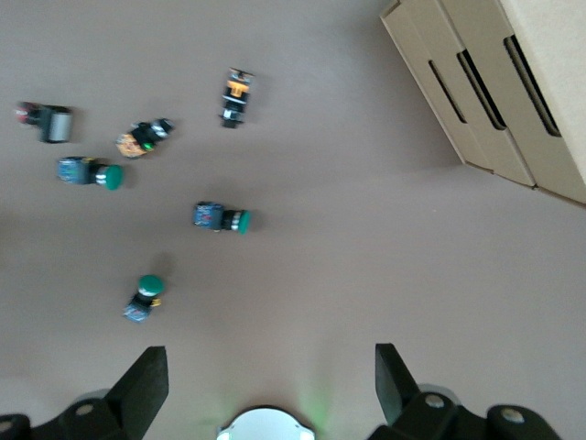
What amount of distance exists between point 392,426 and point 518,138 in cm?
33.7

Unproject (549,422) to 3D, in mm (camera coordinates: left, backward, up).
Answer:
(-498, -689, -393)

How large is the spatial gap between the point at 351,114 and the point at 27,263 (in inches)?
22.38

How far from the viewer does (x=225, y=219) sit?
0.53 meters

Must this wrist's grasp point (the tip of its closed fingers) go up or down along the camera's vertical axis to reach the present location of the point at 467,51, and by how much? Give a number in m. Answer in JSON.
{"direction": "up", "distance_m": 0.216}

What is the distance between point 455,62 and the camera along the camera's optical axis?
0.35m

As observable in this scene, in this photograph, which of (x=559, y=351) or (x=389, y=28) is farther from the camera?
(x=559, y=351)

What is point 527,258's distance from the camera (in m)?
0.58

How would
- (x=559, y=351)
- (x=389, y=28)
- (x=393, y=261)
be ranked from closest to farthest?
1. (x=389, y=28)
2. (x=393, y=261)
3. (x=559, y=351)

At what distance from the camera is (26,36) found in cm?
46.9

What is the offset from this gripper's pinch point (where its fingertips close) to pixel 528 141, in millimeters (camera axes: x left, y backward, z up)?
(-225, -159, 133)

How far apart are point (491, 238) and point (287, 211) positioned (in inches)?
13.06

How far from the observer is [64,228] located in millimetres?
556

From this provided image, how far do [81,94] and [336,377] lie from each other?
620mm

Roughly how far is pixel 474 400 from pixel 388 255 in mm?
358

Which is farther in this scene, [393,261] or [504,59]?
[393,261]

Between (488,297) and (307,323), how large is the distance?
313mm

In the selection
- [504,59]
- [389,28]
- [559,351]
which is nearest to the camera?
[504,59]

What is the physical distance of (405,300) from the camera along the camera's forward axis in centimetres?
60.3

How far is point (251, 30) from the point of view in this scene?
0.47 metres

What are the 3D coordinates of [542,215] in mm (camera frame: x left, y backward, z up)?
(-391, -555, 9)

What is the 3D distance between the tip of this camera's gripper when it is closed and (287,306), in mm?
449

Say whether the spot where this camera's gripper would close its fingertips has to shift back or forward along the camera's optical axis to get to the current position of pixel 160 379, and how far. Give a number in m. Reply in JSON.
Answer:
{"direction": "back", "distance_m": 0.022}

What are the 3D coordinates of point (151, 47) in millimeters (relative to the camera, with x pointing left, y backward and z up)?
(194, -474, 235)

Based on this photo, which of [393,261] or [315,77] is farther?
[393,261]

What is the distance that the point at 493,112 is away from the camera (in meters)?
0.35

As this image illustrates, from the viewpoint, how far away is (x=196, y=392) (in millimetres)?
663
